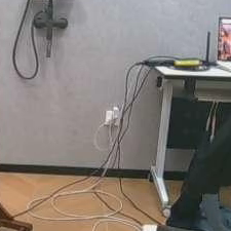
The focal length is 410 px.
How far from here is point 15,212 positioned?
2019 mm

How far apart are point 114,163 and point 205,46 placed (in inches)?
34.34

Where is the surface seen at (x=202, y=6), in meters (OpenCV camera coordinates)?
(0.474, -0.603, 2.405)

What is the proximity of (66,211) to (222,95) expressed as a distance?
3.172 feet

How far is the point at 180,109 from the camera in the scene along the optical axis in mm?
2332

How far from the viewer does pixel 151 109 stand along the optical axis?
2516mm

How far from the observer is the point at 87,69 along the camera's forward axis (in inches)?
95.33

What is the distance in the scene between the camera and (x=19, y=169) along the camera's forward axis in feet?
8.283

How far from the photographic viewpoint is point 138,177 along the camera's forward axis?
2610 millimetres

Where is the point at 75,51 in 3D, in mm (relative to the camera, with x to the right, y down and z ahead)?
(-238, -372, 2391)

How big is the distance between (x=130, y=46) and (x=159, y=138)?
1.841 feet

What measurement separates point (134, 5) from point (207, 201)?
1154mm

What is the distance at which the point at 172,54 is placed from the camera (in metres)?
2.453

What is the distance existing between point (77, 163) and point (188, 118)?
2.389 ft

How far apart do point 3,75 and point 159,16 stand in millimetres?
961

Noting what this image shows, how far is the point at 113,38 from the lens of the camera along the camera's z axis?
2395mm

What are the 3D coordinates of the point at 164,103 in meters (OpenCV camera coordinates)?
(0.257, -0.063, 2.264)

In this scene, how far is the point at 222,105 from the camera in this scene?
229.8 centimetres
